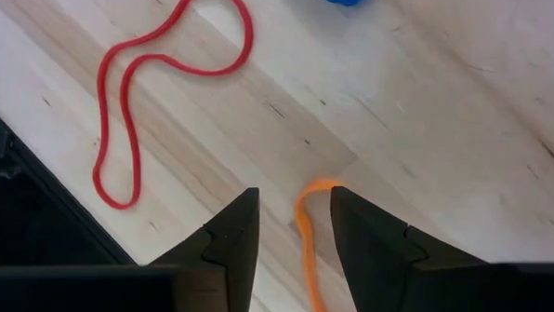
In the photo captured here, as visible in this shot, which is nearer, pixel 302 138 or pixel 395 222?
pixel 395 222

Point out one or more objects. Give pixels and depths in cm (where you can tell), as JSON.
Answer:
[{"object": "orange rubber band", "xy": [309, 237]}, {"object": "table", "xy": [460, 127], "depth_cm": 9.8}]

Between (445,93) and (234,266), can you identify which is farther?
(445,93)

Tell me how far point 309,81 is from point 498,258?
9.1 centimetres

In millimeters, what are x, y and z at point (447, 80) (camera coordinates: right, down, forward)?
(54, -24, 95)

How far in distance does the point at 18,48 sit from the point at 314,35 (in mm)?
174

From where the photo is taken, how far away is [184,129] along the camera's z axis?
14.1cm

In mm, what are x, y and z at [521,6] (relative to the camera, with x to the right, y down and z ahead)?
(67, -41, 83)

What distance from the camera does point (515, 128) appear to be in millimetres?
92

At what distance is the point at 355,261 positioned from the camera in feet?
0.28

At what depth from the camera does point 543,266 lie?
0.04 metres

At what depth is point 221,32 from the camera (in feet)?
0.39

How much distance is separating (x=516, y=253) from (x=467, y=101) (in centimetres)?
5.5

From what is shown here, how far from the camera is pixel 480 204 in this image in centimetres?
10.3

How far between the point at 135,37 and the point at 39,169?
0.13 meters

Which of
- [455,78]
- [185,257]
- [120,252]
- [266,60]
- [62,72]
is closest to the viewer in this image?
[185,257]

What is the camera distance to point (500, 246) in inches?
4.11

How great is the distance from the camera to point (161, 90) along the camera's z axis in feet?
0.46
